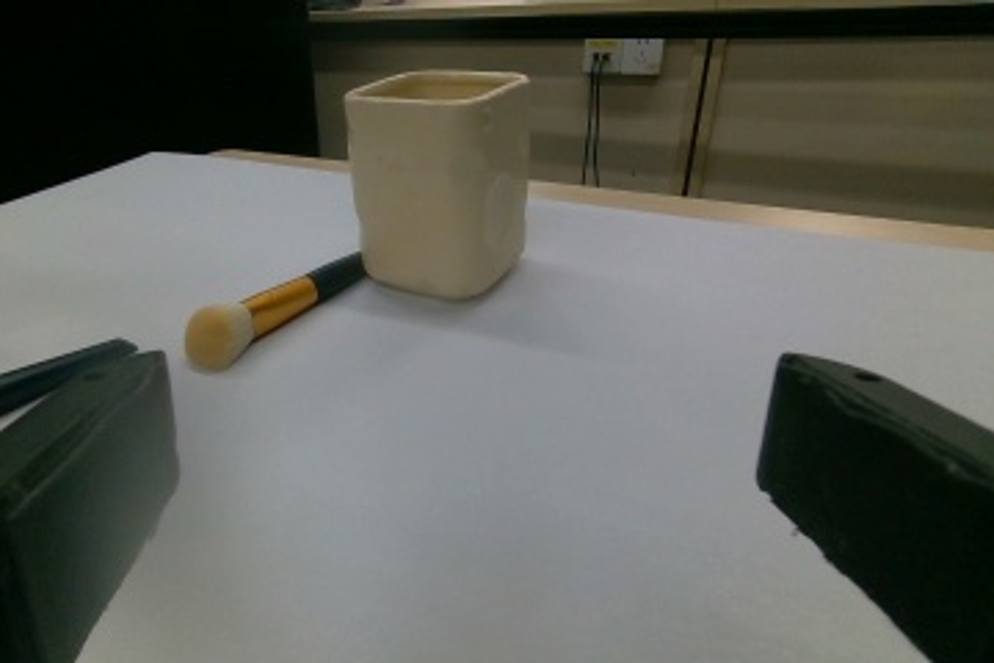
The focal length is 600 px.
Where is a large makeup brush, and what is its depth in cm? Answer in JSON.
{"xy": [227, 324], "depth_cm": 29.0}
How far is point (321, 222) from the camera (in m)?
0.459
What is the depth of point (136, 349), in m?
0.316
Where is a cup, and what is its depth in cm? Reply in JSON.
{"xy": [437, 122], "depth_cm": 28.0}
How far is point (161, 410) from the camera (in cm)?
8.4
